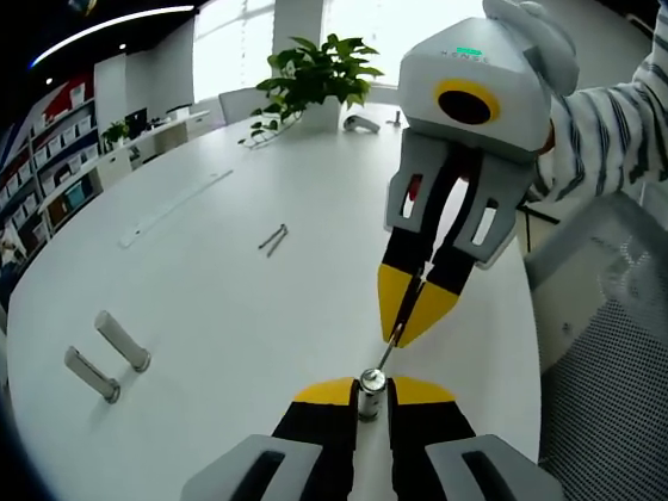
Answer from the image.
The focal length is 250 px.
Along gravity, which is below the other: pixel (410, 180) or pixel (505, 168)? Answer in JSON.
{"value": "pixel (410, 180)"}
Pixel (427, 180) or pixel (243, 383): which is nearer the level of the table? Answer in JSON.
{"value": "pixel (243, 383)"}
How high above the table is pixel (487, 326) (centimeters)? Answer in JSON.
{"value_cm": 0.0}
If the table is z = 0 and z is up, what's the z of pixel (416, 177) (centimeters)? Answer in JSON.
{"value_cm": 12.7}
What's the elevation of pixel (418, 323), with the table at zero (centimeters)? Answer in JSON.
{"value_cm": 6.4}
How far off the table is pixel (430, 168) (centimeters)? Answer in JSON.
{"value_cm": 13.4}
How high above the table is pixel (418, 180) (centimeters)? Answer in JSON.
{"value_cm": 12.5}
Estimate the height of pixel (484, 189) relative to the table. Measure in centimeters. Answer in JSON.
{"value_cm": 13.3}
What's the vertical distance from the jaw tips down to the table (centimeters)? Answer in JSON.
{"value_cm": 6.0}
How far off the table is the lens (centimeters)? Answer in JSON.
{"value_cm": 18.0}
